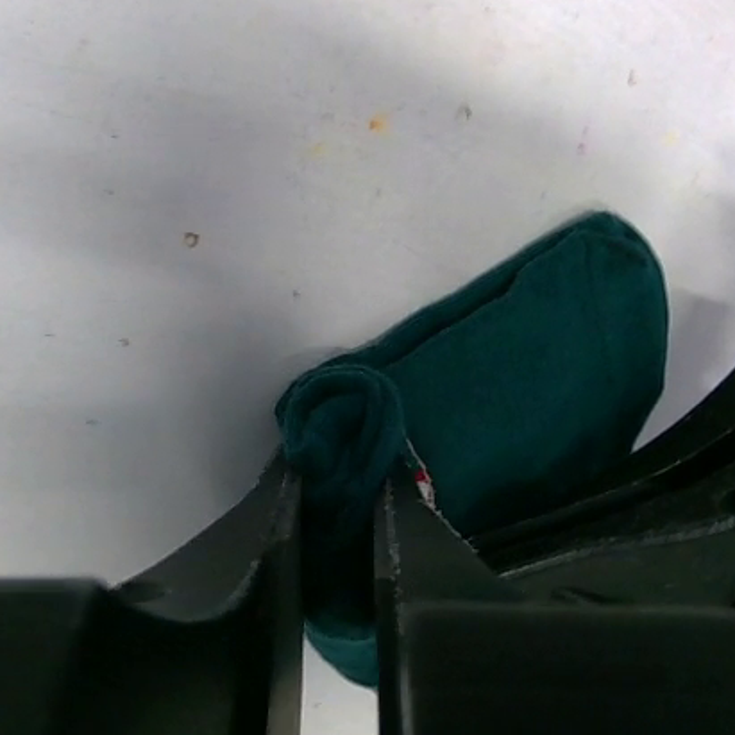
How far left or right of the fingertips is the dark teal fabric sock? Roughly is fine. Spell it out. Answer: Forty-two millimetres to the right.
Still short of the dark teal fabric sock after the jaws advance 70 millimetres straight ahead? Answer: No.
